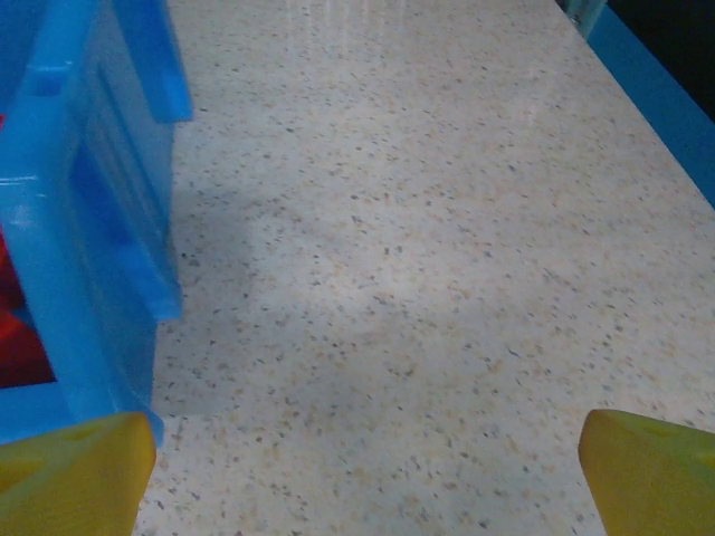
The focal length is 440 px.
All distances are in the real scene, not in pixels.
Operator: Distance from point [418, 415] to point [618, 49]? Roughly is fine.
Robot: It comes to 15 inches.
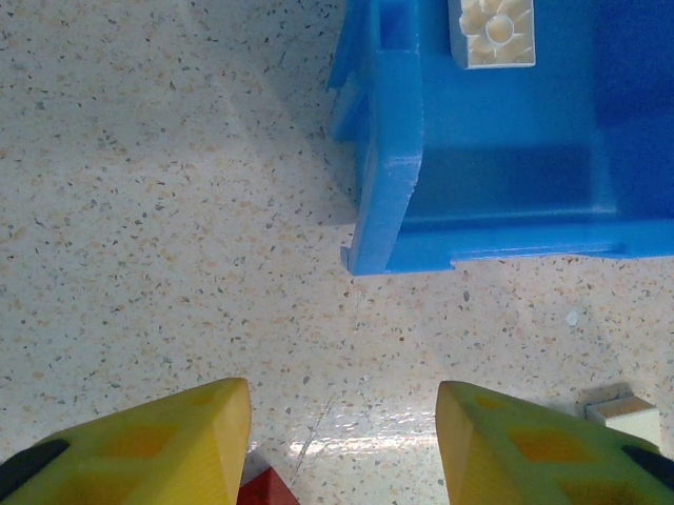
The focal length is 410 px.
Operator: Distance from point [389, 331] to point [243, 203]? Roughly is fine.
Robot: It comes to 4 inches.
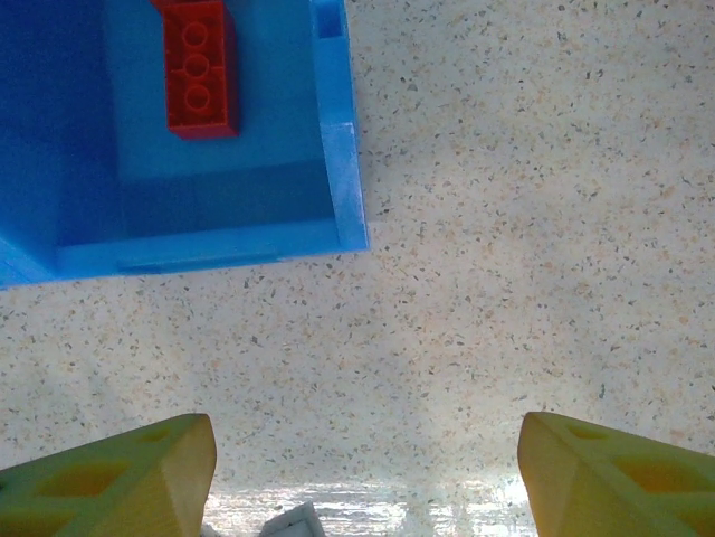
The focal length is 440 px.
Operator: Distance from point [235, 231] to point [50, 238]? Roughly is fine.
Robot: It comes to 3 inches.
